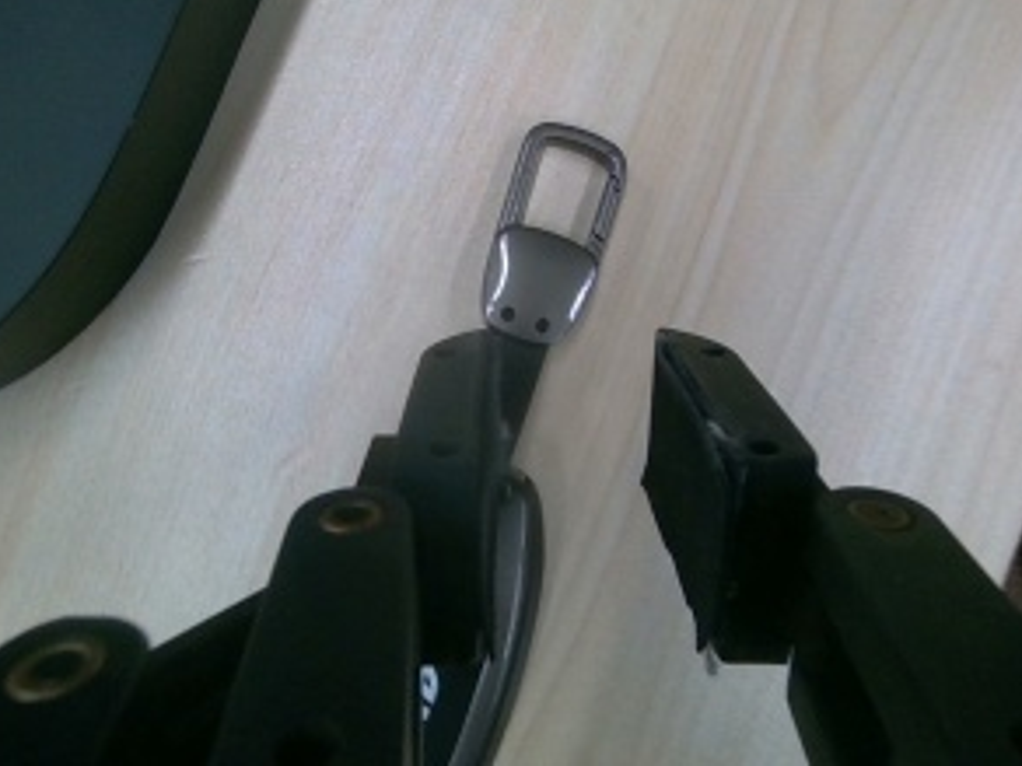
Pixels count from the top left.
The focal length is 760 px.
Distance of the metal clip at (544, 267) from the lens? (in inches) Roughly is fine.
Around 6 inches
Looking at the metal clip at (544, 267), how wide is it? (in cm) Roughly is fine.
Around 2 centimeters
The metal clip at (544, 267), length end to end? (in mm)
Around 43 millimeters
